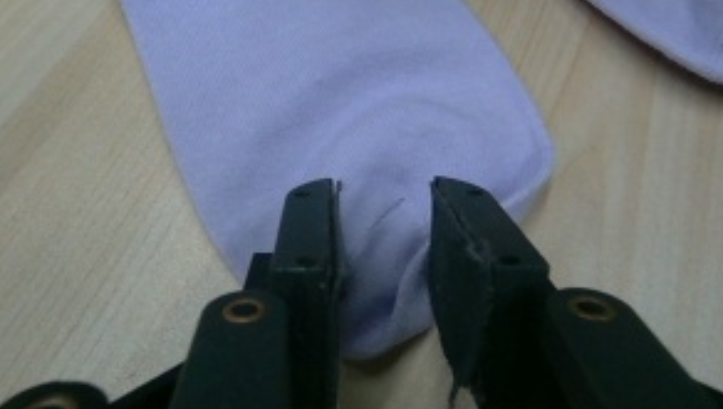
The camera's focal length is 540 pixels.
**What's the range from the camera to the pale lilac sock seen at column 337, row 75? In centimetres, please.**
11.9 centimetres

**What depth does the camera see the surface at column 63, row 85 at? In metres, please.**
0.128 metres

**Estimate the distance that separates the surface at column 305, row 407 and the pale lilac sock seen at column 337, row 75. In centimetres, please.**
7.2 centimetres

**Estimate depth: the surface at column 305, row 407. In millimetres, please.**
74 millimetres

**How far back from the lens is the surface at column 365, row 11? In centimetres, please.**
13.1 centimetres

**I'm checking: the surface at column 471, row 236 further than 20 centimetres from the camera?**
no

